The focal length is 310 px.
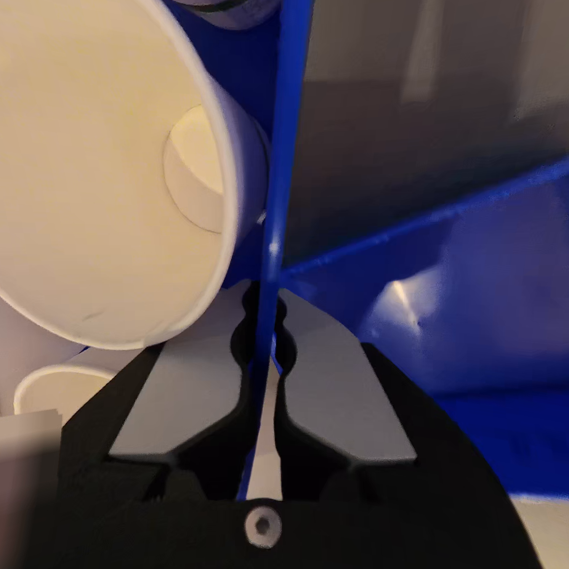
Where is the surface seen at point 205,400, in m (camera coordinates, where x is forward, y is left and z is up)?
(0.071, 0.020, -0.028)

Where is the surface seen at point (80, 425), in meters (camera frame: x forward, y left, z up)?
(0.062, 0.045, -0.031)

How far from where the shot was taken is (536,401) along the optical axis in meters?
0.282

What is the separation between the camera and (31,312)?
89mm

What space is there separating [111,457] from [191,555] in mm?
27

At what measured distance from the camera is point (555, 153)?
247mm

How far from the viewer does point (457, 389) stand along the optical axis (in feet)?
1.036

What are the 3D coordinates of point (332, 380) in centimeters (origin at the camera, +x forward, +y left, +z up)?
(7.9, -1.2, -2.6)

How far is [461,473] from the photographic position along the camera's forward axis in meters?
0.059

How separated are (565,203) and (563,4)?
0.125m

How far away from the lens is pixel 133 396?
70mm

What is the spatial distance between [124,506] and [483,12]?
0.338 m

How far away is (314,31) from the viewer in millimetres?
280

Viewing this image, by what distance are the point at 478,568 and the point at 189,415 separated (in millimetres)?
57

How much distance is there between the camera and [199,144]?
155 millimetres

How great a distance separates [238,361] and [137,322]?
0.113 feet

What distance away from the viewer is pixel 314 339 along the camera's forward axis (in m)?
0.095

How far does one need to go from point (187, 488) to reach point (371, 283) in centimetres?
29.0
